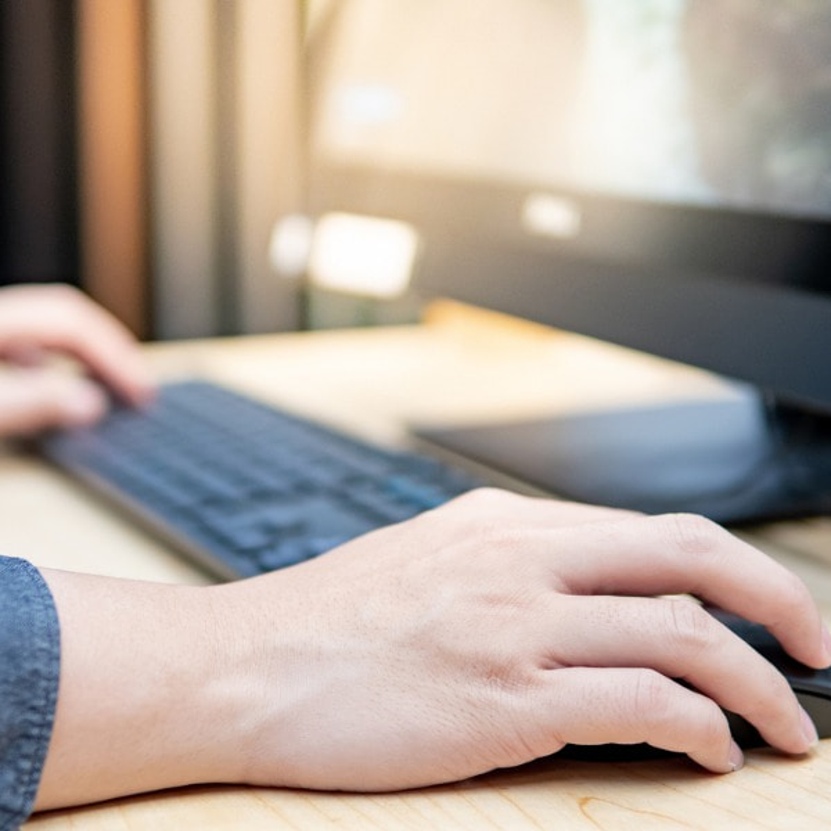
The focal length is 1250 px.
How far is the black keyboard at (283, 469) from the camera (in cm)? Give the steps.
Edge pixels: (39, 444), (474, 485)
Actual span: about 22.6 cm
Apparent span = sqrt((474 - 39)^2 + (485 - 444)^2) = 437 px
Depth = focal length * actual span / apparent span = 1250 * 22.6 / 437 = 64.6 cm
